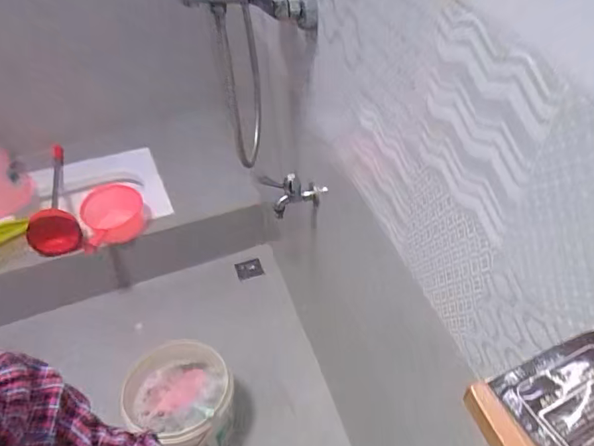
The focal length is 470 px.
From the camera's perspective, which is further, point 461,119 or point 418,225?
point 418,225

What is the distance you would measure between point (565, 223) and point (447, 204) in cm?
15.1

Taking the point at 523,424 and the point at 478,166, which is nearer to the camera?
the point at 523,424

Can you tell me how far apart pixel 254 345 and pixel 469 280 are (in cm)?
136.1

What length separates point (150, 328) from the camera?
1.840 metres

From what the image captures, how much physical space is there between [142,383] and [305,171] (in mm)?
722

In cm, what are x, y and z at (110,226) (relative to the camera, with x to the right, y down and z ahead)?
(-59.2, 2.1, 160.0)

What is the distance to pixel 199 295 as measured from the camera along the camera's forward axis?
1.791 meters

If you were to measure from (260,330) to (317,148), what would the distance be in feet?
2.933

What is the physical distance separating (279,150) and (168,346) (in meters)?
0.615

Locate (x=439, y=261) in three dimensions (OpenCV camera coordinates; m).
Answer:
(0.156, 0.042, 0.492)

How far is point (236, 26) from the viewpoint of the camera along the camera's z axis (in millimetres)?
807

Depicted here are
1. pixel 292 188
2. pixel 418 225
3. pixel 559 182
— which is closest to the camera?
pixel 559 182

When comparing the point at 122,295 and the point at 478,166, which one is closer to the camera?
the point at 478,166

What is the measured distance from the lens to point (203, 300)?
1784 mm

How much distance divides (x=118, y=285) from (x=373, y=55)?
4.757 ft

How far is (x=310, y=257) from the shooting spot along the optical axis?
169.6 cm

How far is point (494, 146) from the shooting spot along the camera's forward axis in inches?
14.02

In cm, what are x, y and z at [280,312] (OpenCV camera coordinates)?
(-5.8, 33.5, 171.8)

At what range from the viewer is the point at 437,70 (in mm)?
422

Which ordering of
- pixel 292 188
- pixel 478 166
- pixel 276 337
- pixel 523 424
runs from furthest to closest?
pixel 276 337
pixel 292 188
pixel 478 166
pixel 523 424

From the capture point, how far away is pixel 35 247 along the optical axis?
1.488 m

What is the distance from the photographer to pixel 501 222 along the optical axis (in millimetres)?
370
